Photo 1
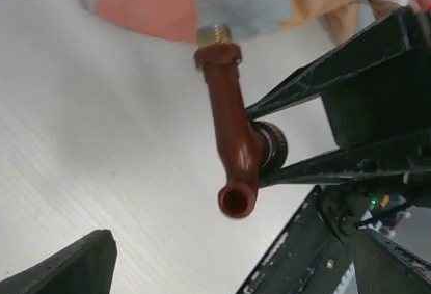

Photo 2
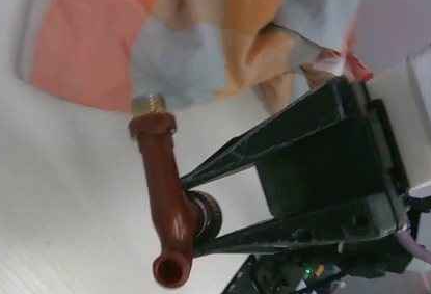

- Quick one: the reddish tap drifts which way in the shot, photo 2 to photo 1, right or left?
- Right.
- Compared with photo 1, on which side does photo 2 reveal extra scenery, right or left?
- Right.
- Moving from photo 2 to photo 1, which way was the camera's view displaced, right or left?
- Left.
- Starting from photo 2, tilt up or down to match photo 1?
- Down.
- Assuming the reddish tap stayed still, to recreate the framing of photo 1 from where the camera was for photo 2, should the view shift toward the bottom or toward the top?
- Toward the bottom.
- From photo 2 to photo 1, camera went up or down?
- Down.
